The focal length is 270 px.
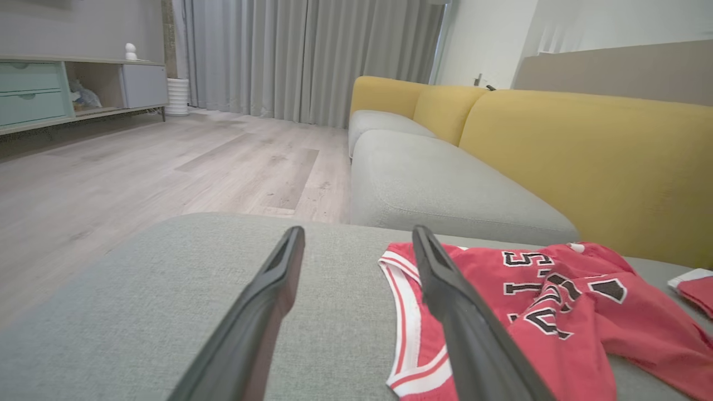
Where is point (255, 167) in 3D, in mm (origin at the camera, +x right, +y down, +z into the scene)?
(-627, -279, 1700)

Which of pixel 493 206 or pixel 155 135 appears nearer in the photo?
pixel 493 206

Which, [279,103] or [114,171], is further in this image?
[279,103]

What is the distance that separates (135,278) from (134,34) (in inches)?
124.27

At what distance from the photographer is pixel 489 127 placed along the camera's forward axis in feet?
4.265

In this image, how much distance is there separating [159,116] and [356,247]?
10.240 ft

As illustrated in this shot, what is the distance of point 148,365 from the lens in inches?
7.53

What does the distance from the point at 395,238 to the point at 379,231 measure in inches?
1.29

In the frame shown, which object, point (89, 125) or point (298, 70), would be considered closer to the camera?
point (89, 125)

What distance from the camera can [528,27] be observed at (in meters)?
1.550

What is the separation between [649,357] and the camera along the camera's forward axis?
23.1 centimetres

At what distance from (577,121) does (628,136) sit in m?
0.180

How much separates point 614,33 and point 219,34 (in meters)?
3.618

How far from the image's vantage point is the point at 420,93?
2.615 m

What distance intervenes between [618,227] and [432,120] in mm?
1619

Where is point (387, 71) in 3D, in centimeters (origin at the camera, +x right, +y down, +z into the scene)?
(38.8, -175.3, 334.6)

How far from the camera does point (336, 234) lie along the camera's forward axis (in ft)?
1.326

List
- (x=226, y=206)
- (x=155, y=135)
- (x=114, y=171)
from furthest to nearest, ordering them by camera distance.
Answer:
(x=155, y=135) > (x=114, y=171) > (x=226, y=206)

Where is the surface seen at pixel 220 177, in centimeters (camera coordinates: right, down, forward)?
(-74.1, -19.2, 148.2)

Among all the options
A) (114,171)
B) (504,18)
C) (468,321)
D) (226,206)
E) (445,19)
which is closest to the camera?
(468,321)

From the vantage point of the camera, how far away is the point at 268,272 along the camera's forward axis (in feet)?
0.276

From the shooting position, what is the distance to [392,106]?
2.748m

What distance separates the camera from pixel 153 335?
21.4cm
